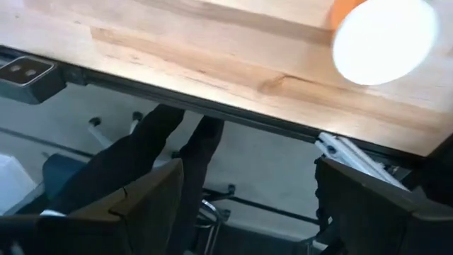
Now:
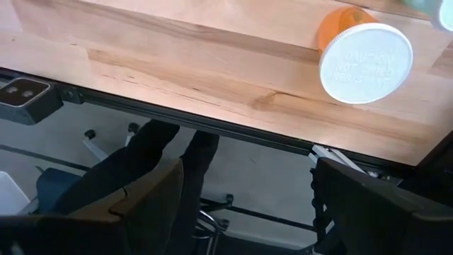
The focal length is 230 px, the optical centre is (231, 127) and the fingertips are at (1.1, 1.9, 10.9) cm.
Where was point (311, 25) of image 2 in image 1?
[322, 3]
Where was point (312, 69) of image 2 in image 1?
[323, 51]
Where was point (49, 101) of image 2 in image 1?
[52, 81]
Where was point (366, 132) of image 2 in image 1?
[376, 119]
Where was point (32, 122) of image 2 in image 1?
[35, 102]
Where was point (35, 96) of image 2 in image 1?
[38, 75]
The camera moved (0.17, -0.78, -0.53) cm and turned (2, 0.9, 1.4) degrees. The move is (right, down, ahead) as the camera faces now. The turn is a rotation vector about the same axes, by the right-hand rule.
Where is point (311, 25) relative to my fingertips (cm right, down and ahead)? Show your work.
Same point in image 1: (322, 3)
Lens distortion: small
Without the rotation = (322, 3) rotated by (-2, -0.9, -1.4) degrees = (313, 12)
Disparity in y = 12 - 25 = -13 px
Pixels from centre = 12 - 127 = -115 px
Depth = (focal length * move down - pixels from centre * move ahead) / disparity = (230 * (-0.78) - (-115) * (-0.53)) / (-13) = (-179.4 - 60.95) / (-13) = -240.35 / (-13) = 18.5 cm
Right of the camera = (x - centre x) * depth / focal length = (311 - 231) * 18.5 / 230 = 6.4 cm
Down from the camera = (y - centre y) * depth / focal length = (25 - 127) * 18.5 / 230 = -8.2 cm
Offset = (right, down, depth) - fingertips = (6.4, -8.2, 18.5) - (1.1, 1.9, 10.9) = (5.3, -10.1, 7.6) cm
Between the fingers? no
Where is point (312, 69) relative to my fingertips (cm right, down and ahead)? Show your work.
Same point in image 1: (323, 51)
Lens distortion: small
Without the rotation = (323, 51) rotated by (-2, -0.9, -1.4) degrees = (316, 58)
Disparity in y = 58 - 69 = -11 px
Pixels from centre = 58 - 127 = -69 px
Depth = (focal length * move down - pixels from centre * move ahead) / disparity = (230 * (-0.78) - (-69) * (-0.53)) / (-11) = (-179.4 - 36.57) / (-11) = -215.97 / (-11) = 19.6 cm
Right of the camera = (x - centre x) * depth / focal length = (312 - 231) * 19.6 / 230 = 6.9 cm
Down from the camera = (y - centre y) * depth / focal length = (69 - 127) * 19.6 / 230 = -4.9 cm
Offset = (right, down, depth) - fingertips = (6.9, -4.9, 19.6) - (1.1, 1.9, 10.9) = (5.8, -6.8, 8.7) cm
Between the fingers? no
